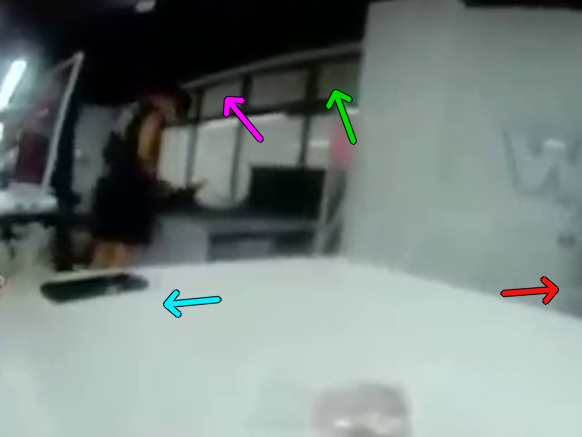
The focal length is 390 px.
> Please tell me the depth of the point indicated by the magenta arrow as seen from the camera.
13.5 feet
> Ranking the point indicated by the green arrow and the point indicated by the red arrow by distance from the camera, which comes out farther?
The point indicated by the green arrow
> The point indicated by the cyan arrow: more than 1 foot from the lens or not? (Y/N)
Y
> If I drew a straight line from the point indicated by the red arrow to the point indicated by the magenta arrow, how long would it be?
12.1 feet
